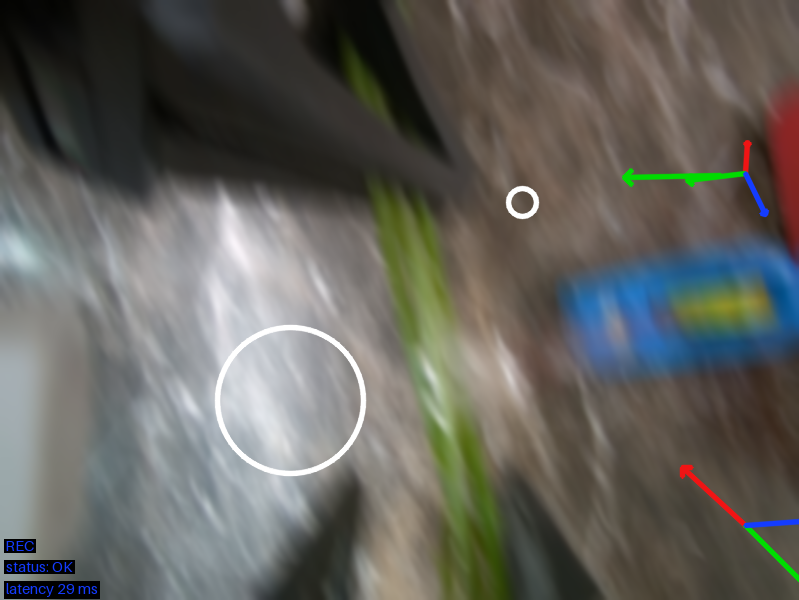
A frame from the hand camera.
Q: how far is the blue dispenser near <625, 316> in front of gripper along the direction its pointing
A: 10.4 cm
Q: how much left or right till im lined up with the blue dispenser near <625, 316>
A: right: 11.0 cm
